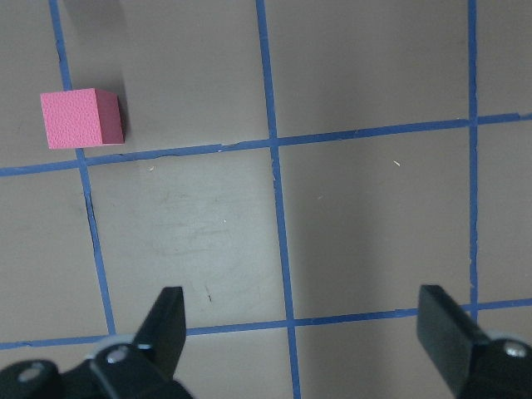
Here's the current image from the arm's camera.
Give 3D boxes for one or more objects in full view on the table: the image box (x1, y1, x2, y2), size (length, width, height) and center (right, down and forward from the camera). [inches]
pink foam block: [41, 88, 124, 149], [2.5, 2.3, 2.4], [-8.0, -3.6, 17.5] in

